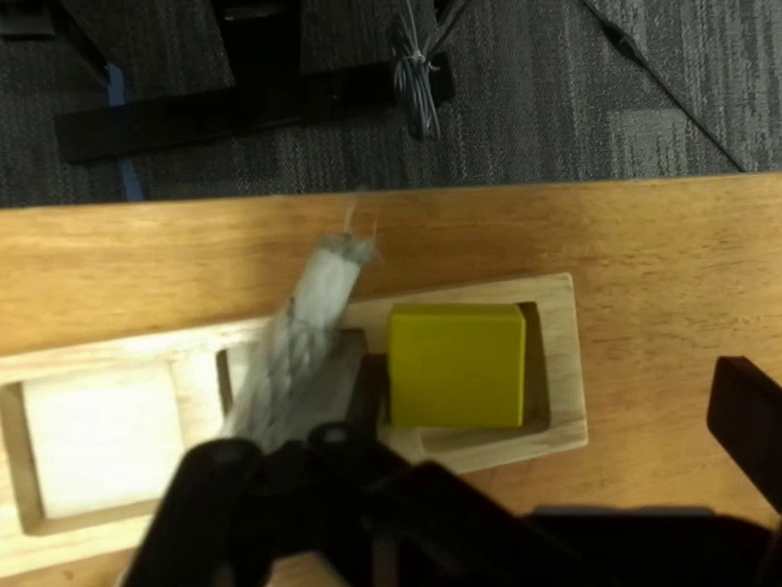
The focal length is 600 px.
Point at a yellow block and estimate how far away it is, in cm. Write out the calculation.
Position in the image: (455, 368)
Edges: (388, 366), (524, 366)
Size in the image = 524 - 388 = 136 px
True size: about 3.1 cm
Depth = focal length * true size / size in the image = 600 * 3.1 / 136 = 13.7 cm
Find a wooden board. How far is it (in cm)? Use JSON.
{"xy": [561, 326], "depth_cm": 17.5}
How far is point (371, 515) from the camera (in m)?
0.095
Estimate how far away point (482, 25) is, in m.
1.093
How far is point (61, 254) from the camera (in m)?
0.157
